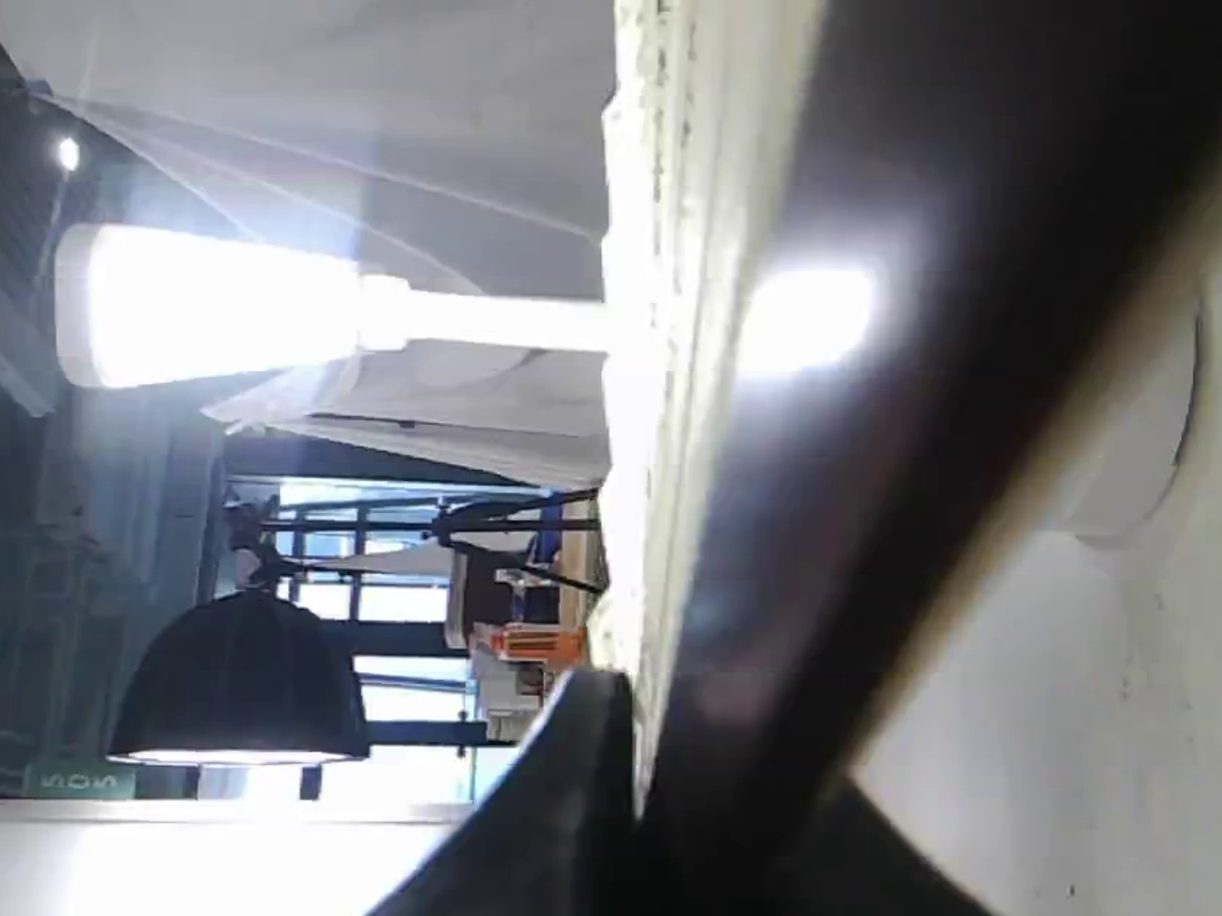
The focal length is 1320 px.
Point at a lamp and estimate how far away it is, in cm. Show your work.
Pixel: (244, 697)
Edges: (134, 677), (355, 677)
Apparent size = 355 − 134 = 221 px
True size ≈ 68.4 cm
Depth = focal length × true size ÷ apparent size = 1320 × 68.4 ÷ 221 = 408.5 cm
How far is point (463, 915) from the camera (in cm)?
7.5
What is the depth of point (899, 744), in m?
0.850
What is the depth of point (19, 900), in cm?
425.8
